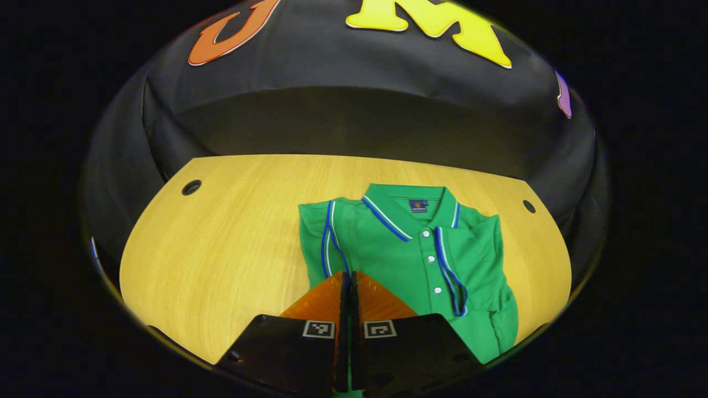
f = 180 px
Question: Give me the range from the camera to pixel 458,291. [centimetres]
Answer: approximately 14.8 cm

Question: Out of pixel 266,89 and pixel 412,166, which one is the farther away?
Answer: pixel 412,166

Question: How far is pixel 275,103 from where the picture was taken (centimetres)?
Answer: approximately 24.7 cm

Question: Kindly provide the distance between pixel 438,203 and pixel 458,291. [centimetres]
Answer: approximately 15.8 cm

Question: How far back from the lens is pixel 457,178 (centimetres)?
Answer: approximately 32.1 cm

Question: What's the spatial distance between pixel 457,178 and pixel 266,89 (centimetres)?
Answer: approximately 42.1 cm

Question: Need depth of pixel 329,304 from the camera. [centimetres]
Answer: approximately 9.2 cm

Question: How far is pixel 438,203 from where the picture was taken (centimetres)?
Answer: approximately 25.8 cm

